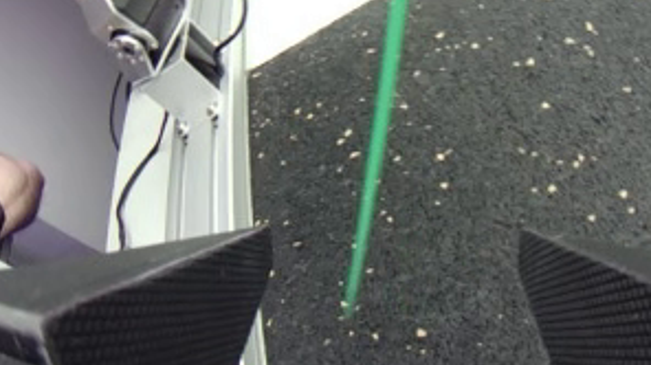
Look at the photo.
Question: Estimate, in the real 3D scene, the distance from the surface at (190, 264) to the surface at (89, 174). Use millimetres.
Answer: 1720

Question: How far from the surface at (458, 49) is the surface at (341, 319) in millimetres?
Answer: 214

Question: I want to know how far the surface at (341, 319) is from the camera. Use millimetres.
Answer: 311

